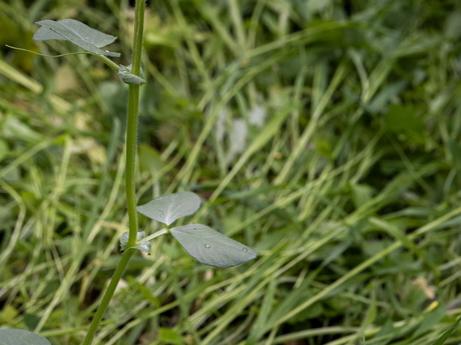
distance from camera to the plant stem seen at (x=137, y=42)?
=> 0.602 m
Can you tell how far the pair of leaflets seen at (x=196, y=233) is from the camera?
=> 0.604 m
